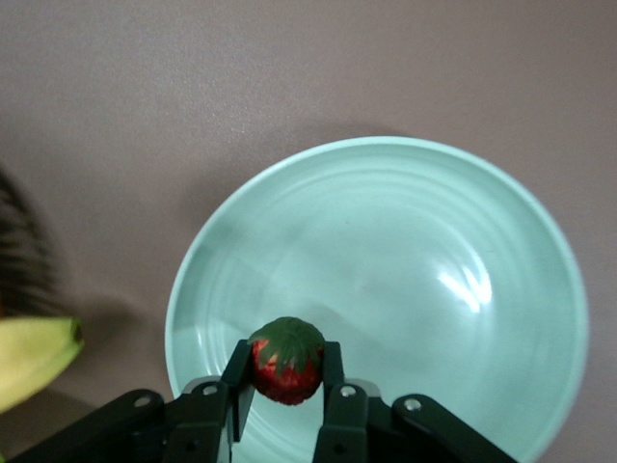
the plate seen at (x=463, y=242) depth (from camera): 189 mm
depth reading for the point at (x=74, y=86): 179 mm
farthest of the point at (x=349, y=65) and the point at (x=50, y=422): the point at (x=50, y=422)
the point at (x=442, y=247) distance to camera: 190 mm
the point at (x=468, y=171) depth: 169 mm
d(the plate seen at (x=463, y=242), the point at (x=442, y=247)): 10 mm
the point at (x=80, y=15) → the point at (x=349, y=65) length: 128 mm
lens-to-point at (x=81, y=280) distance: 193 mm
